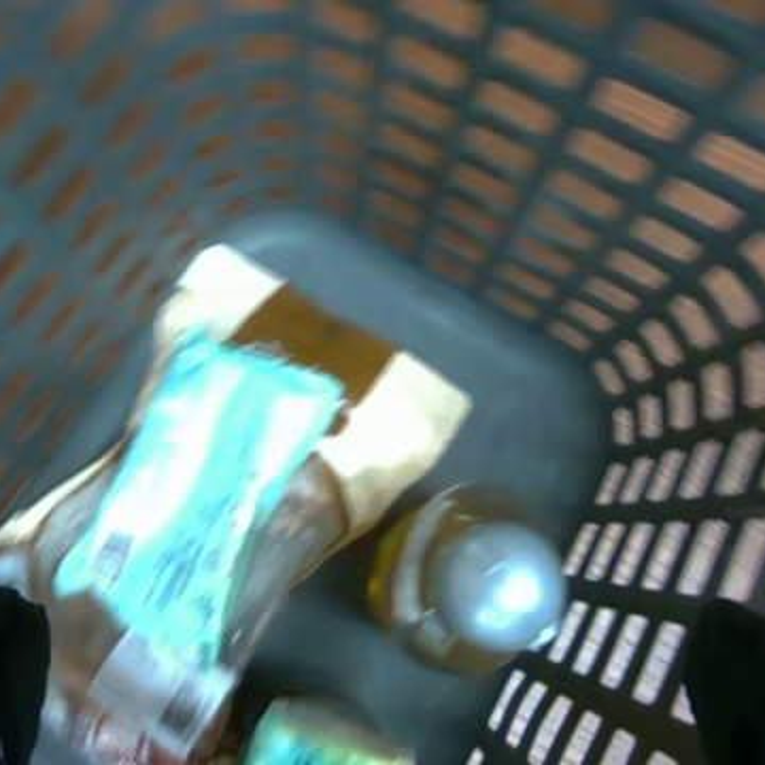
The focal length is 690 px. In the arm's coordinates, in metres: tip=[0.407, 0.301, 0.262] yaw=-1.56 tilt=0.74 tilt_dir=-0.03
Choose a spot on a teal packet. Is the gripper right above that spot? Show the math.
Teal packet: pixel (241, 411)
Where the gripper would land: (333, 596)
Gap right in the image ≈ -0.039 m
Gap up in the image ≈ 0.071 m
Image right, in the arm's axes = (cos(yaw), sin(yaw)) = (cos(-1.56), sin(-1.56)) = (0.011, -1.000)
Image up, in the arm's axes = (-sin(yaw), cos(yaw)) = (1.000, 0.011)
Move = gap right · image right + gap up · image up = -0.039 · (0.011, -1.000) + 0.071 · (1.000, 0.011) = (0.071, 0.040) m
New position = tip + move = (0.407, 0.301) + (0.071, 0.040) = (0.478, 0.341) m
Distance to move = √(0.071² + 0.040²) = 0.081 m
Lined up (within 0.02 m)? 0.081 ≥ 0.02, so no
